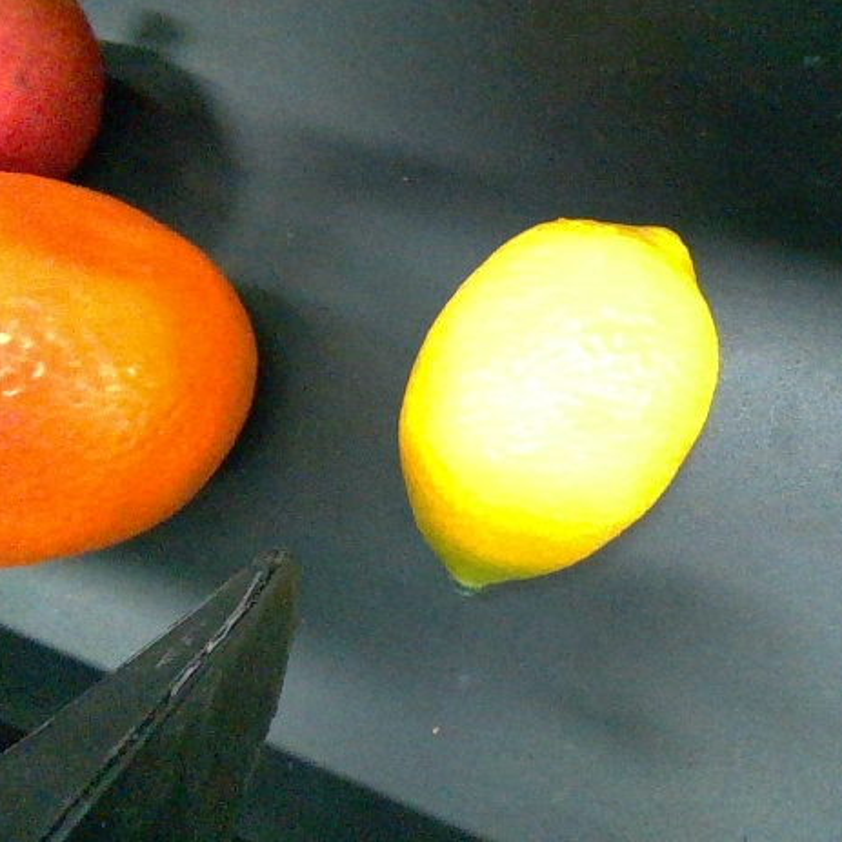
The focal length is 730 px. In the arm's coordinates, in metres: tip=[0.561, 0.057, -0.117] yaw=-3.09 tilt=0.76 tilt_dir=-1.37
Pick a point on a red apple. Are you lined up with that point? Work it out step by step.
Red apple: at (20, 68)
Spot straight below the gripper: (598, 579)
Error right in the picture ≈ -0.147 m
Error up in the picture ≈ 0.129 m
Picture right, in the arm's axes = (cos(yaw), sin(yaw)) = (cos(-3.09), sin(-3.09)) = (-0.999, -0.052)
Picture up, in the arm's axes = (-sin(yaw), cos(yaw)) = (0.052, -0.999)
Move = error right × picture right + error up × picture up = -0.147 × (-0.999, -0.052) + 0.129 × (0.052, -0.999) = (0.154, -0.121) m
New position = tip + move = (0.561, 0.057) + (0.154, -0.121) = (0.715, -0.064) m
Distance to move = √(0.154² + (-0.121)²) = 0.196 m
Lined up (within 0.02 m)? 0.196 ≥ 0.02, so no
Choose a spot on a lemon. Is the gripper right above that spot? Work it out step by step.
Lemon: at (559, 397)
Spot straight below the gripper: (598, 579)
Error right in the picture ≈ -0.004 m
Error up in the picture ≈ 0.032 m
Picture right, in the arm's axes = (cos(yaw), sin(yaw)) = (cos(-3.09), sin(-3.09)) = (-0.999, -0.052)
Picture up, in the arm's axes = (-sin(yaw), cos(yaw)) = (0.052, -0.999)
Move = error right × picture right + error up × picture up = -0.004 × (-0.999, -0.052) + 0.032 × (0.052, -0.999) = (0.006, -0.032) m
New position = tip + move = (0.561, 0.057) + (0.006, -0.032) = (0.567, 0.025) m
Distance to move = √(0.006² + (-0.032)²) = 0.033 m
Lined up (within 0.02 m)? 0.033 ≥ 0.02, so no
